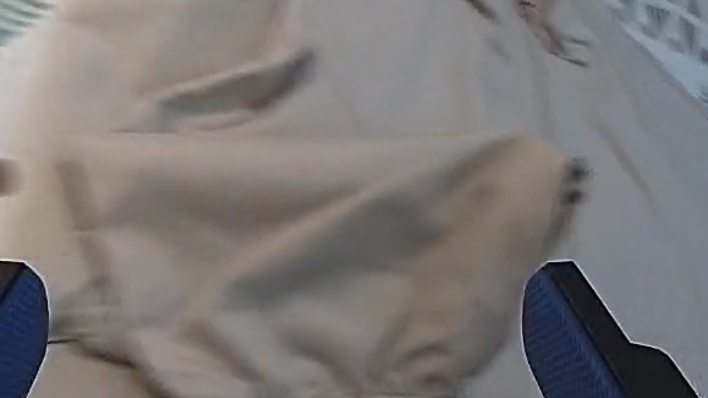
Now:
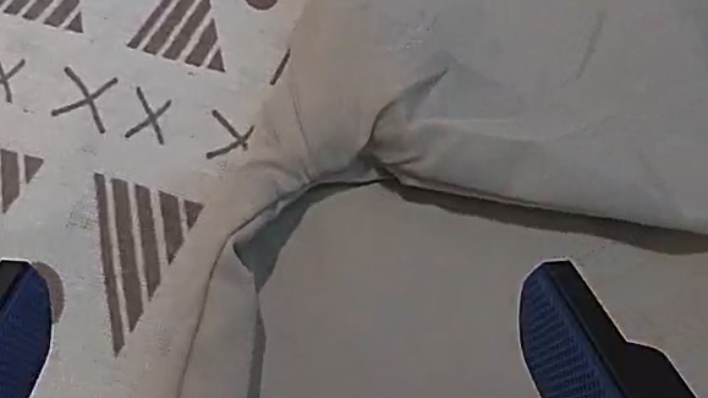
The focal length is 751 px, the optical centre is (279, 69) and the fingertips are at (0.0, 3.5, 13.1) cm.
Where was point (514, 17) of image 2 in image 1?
[206, 211]
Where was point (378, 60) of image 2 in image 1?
[85, 254]
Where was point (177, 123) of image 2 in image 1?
out of view
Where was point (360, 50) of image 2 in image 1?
[74, 241]
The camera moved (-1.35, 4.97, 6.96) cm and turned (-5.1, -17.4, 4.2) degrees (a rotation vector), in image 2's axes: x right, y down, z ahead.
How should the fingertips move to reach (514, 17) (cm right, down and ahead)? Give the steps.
Same point in image 1: (206, 211)
Lens distortion: small
With the camera's turn undone = (206, 211) rotated by (5.1, 17.4, -4.2) degrees = (444, 141)
Parallax in y = 141 - 17 = 124 px
Pixels from centre = 141 - 69 = 72 px
Depth = (focal length * move down - pixels from centre * move ahead) / parallax = (751 * 4.97 - 72 * 6.96) / 124 = (3732.47 - 501.12) / 124 = 3231.35 / 124 = 26.1 cm
Right of the camera ~ 8.4 cm
Down from the camera ~ -1.9 cm
Offset = (right, down, depth) - fingertips = (8.4, -1.9, 26.1) - (0.0, 3.5, 13.1) = (8.4, -5.4, 13.0) cm
Between the fingers? no
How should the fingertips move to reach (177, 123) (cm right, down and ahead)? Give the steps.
Same point in image 1: out of view, so can't triangulate
Estimated depth ~ 21.5 cm
Right of the camera = (x - centre x) * depth / focal length = (177 - 279) * 21.5 / 751 = -2.9 cm
Down from the camera = (y - centre y) * depth / focal length = (123 - 69) * 21.5 / 751 = 1.5 cm
Offset = (right, down, depth) - fingertips = (-2.9, 1.5, 21.5) - (0.0, 3.5, 13.1) = (-2.9, -2.0, 8.4) cm
Between the fingers? no
